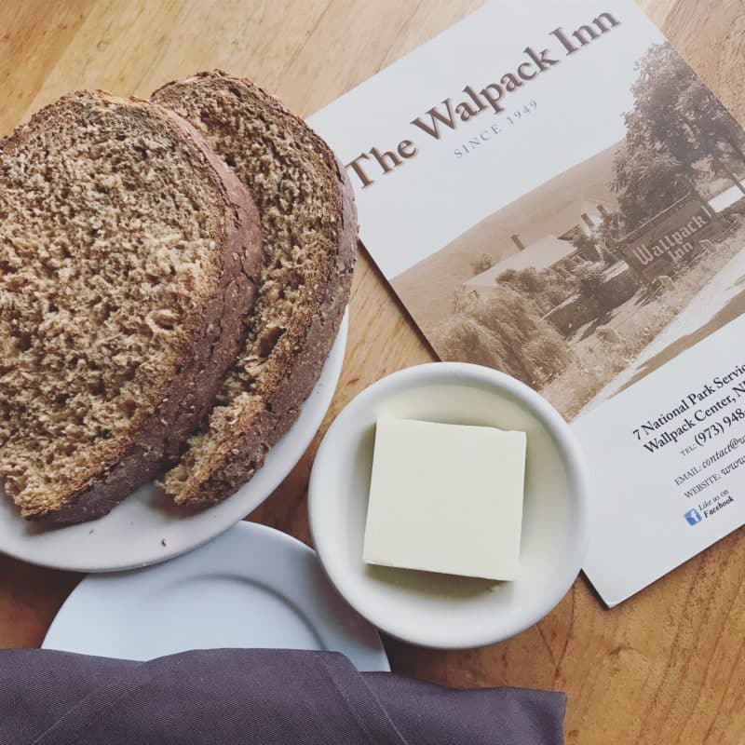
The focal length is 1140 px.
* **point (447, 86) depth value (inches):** 18
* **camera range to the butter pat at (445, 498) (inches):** 16
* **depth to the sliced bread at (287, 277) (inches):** 16
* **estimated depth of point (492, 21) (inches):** 18
